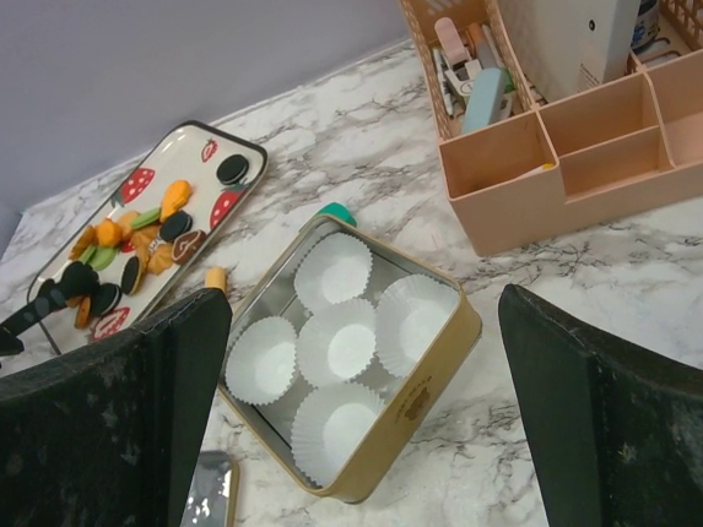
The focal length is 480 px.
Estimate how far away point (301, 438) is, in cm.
37.8
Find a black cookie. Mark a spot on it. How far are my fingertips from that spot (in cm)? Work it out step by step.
Where the fingertips would meet: pixel (359, 299), depth ≈ 14.9 cm
Black cookie: pixel (233, 168), depth ≈ 64.1 cm
Ahead = object depth − fingertip depth = 64.1 − 14.9 = 49.2 cm
Right of the fingertips ≈ -18.7 cm
Down from the fingertips ≈ -11.0 cm
Distance = √(ahead² + right² + down²) = √(49.2² + (-18.7)² + (-11.0)²) = 53.8 cm
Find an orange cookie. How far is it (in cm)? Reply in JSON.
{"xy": [86, 239], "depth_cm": 66.3}
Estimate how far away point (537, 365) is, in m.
0.113
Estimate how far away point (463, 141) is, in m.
0.395
